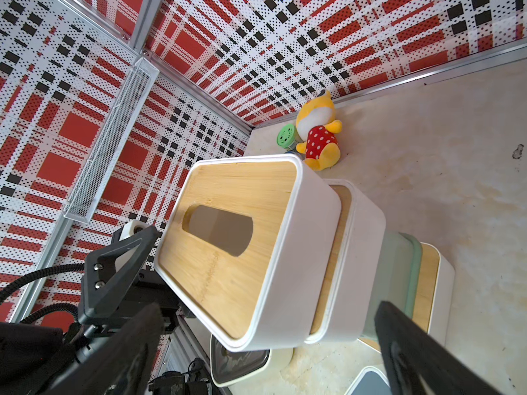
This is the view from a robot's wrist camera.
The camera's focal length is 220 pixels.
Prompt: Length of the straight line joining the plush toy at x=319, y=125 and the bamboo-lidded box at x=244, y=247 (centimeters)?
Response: 44cm

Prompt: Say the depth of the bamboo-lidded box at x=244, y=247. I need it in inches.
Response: 6in

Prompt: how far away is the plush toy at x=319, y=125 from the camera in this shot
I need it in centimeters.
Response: 53cm

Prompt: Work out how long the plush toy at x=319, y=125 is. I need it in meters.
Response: 0.17m

